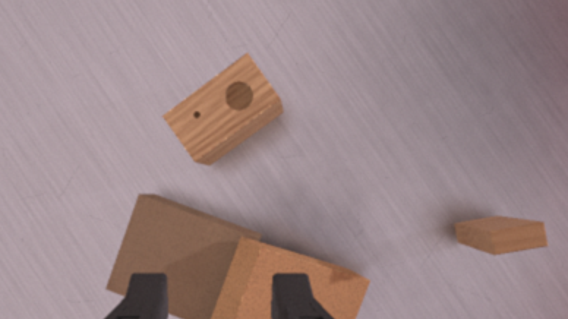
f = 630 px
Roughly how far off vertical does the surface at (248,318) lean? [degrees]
approx. 56 degrees
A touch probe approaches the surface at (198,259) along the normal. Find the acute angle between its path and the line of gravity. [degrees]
approx. 0 degrees
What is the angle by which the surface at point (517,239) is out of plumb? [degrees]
approx. 90 degrees
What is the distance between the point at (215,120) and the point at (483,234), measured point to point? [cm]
approx. 16 centimetres
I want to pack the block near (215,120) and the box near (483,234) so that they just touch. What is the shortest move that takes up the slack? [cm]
approx. 13 centimetres
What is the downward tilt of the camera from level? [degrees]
approx. 87 degrees
